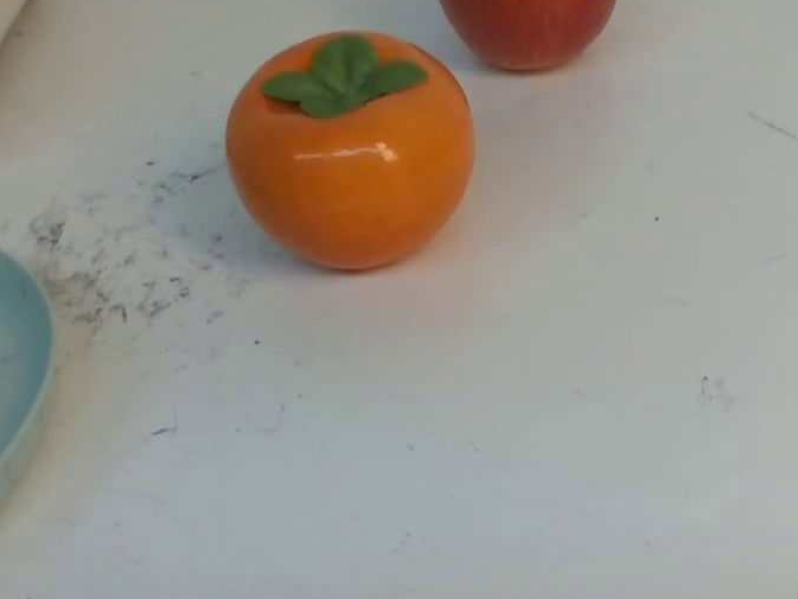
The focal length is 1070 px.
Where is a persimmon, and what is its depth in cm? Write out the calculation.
Location: (350, 123)
Opposite edges: (251, 77), (451, 214)
Apparent span = √((451 - 251)² + (214 - 77)²) = 242 px
True span ≈ 8.0 cm
Depth = focal length × true span / apparent span = 1070 × 8.0 / 242 = 35.4 cm
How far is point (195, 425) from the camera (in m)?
0.322
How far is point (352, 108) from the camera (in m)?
0.339
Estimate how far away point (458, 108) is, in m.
0.356
